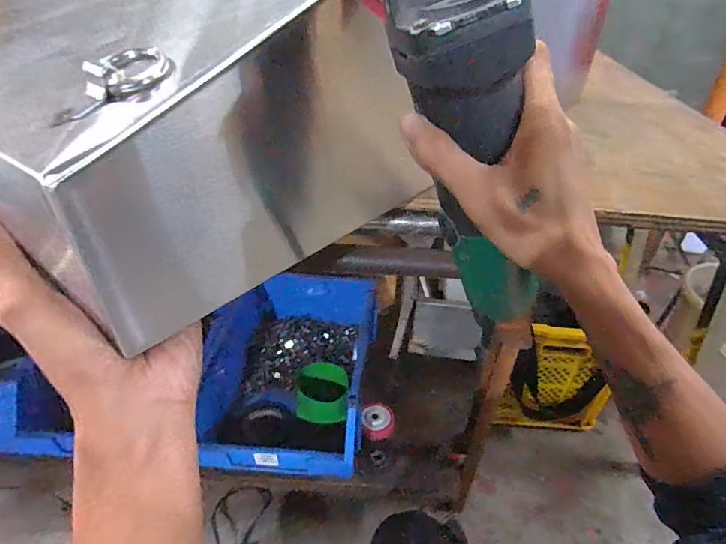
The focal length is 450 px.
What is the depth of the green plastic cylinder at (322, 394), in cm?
95.7
